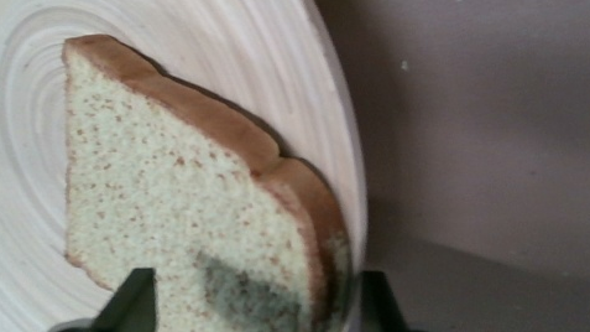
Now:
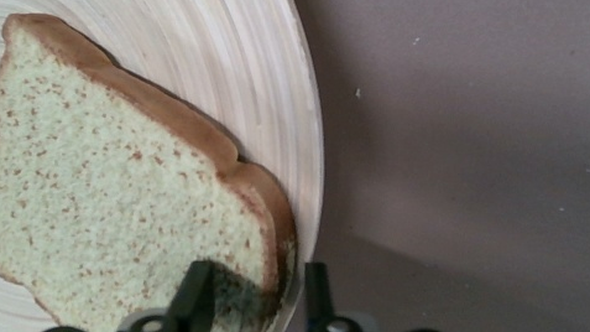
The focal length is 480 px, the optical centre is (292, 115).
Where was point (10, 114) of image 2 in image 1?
[79, 132]
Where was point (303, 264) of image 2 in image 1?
[357, 263]
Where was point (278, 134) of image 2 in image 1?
[310, 122]
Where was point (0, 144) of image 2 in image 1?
[77, 161]
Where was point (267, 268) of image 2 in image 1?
[311, 269]
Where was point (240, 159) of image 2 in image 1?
[282, 154]
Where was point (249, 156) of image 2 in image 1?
[289, 149]
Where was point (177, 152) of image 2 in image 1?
[212, 154]
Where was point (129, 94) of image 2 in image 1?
[165, 101]
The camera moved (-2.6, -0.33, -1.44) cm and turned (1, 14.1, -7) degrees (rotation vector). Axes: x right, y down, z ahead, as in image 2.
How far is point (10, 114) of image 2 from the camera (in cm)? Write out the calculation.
Match in image 1: (79, 132)
Lens distortion: small
Corrected for the turn = (79, 132) rotated by (-1, -14.1, 7) degrees = (-84, 106)
Parallax in x = -84 - 10 = -94 px
Pixels from centre = -84 - 292 = -376 px
Depth = (focal length · move right - pixels from centre · move ahead) / parallax = (480 · (-2.6) - (-376) · (-1.44)) / (-94) = (-1248 - 541.44) / (-94) = -1789.44 / (-94) = 19.0 cm
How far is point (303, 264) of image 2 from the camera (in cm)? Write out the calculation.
Match in image 1: (357, 263)
Lens distortion: small
Corrected for the turn = (357, 263) rotated by (-1, -14.1, 7) degrees = (219, 272)
Parallax in x = 219 - 303 = -84 px
Pixels from centre = 219 - 292 = -73 px
Depth = (focal length · move right - pixels from centre · move ahead) / parallax = (480 · (-2.6) - (-73) · (-1.44)) / (-84) = (-1248 - 105.12) / (-84) = -1353.12 / (-84) = 16.1 cm
